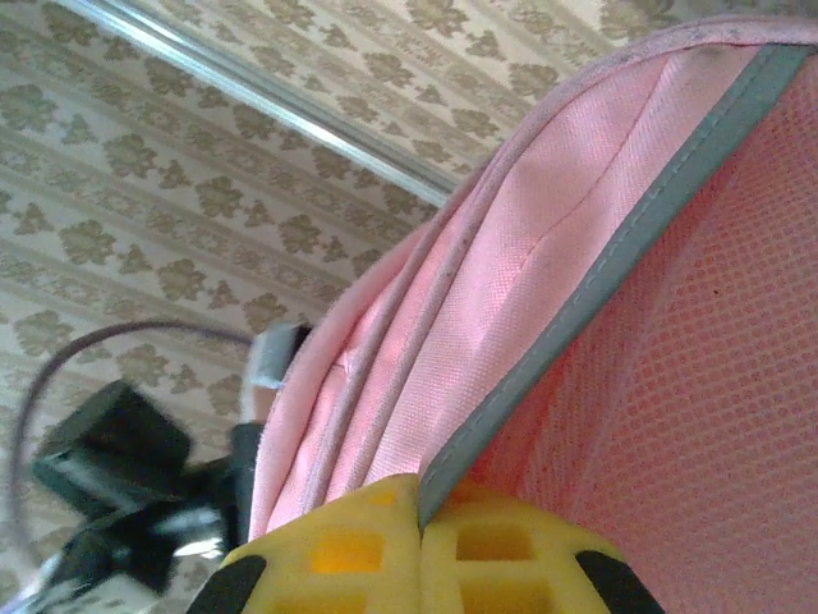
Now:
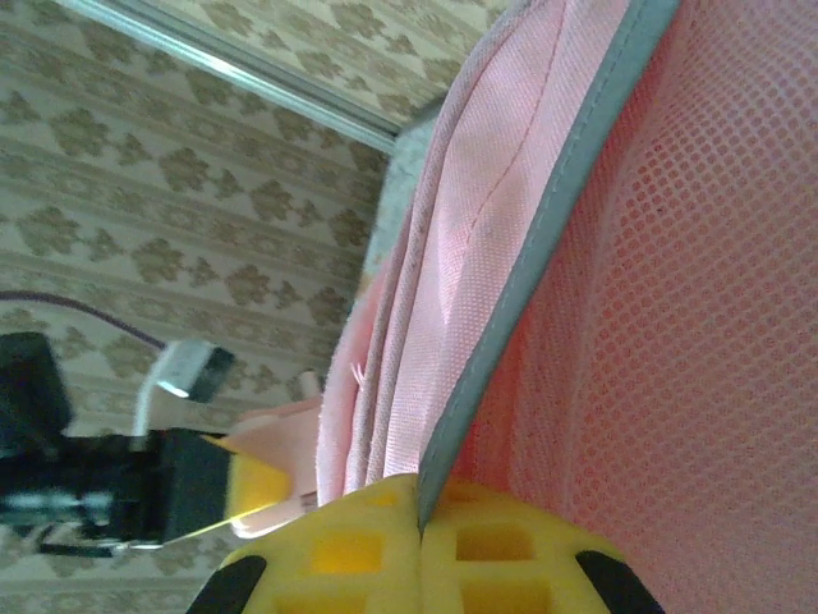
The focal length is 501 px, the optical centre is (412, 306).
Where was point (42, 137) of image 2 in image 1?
[189, 199]
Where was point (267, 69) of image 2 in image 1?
[384, 151]
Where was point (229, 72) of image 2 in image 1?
[350, 151]
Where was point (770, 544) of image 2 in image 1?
out of view
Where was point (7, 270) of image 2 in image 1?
[143, 310]
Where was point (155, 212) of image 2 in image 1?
[269, 270]
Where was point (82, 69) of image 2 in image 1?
[229, 144]
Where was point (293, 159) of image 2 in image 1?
[395, 230]
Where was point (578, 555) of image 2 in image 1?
on the gripper
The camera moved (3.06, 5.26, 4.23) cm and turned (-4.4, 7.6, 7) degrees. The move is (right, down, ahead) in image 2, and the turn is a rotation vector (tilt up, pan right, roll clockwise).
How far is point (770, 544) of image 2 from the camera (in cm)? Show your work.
Same point in image 1: out of view, so can't triangulate
Depth ≈ 10.1 cm
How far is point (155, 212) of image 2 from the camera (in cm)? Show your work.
Same point in image 1: (269, 270)
Lens distortion: small
With the camera's turn undone = (269, 270) rotated by (4.4, -7.6, -7) degrees = (187, 251)
Shift in y = 251 − 212 = 39 px
Pixels from centre = 251 − 306 = -55 px
Depth = (focal length × move down − pixels from centre × move ahead) ÷ shift = (501 × 5.26 − (-55) × 4.23) ÷ 39 = (2635.26 − (-232.65)) ÷ 39 = 2867.91 ÷ 39 = 73.5 cm
